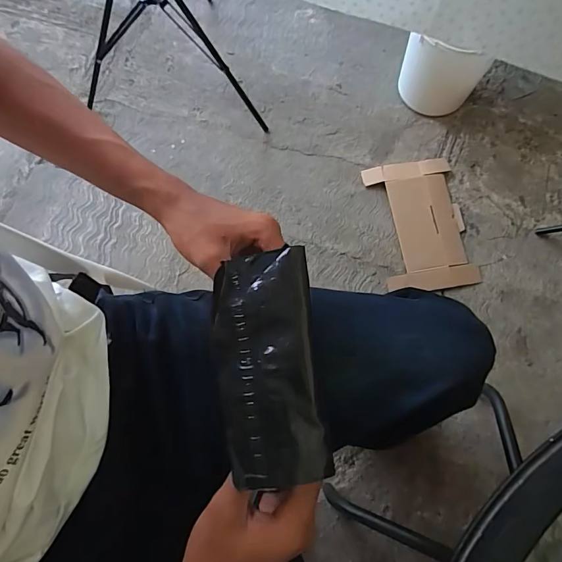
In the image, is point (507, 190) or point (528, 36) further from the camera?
point (507, 190)

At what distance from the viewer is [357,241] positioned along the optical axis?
102.4cm

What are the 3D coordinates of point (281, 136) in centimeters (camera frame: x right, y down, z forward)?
(0.3, -41.4, 111.6)

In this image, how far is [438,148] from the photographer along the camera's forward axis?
110.1 centimetres

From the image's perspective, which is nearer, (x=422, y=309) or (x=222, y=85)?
(x=422, y=309)

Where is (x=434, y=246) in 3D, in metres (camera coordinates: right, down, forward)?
(0.397, -0.090, 1.010)

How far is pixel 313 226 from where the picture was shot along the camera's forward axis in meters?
1.038

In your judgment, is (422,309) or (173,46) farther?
(173,46)

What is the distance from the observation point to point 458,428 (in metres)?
0.908

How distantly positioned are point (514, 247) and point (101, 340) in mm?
1017

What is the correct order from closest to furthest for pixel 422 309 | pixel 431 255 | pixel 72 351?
pixel 72 351 → pixel 422 309 → pixel 431 255

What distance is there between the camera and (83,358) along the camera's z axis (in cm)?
37.5

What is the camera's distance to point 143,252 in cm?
104.3

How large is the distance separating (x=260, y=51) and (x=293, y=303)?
3.836 ft

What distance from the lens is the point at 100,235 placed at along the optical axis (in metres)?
1.058

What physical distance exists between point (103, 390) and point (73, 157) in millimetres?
220

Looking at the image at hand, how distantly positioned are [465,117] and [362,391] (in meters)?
1.030

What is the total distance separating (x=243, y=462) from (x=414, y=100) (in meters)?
1.139

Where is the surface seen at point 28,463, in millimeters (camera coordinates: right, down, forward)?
(-193, 139, 297)

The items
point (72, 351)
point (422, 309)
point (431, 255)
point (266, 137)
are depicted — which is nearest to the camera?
point (72, 351)

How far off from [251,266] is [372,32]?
120.3cm

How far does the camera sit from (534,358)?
0.933 m

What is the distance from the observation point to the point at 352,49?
3.902ft
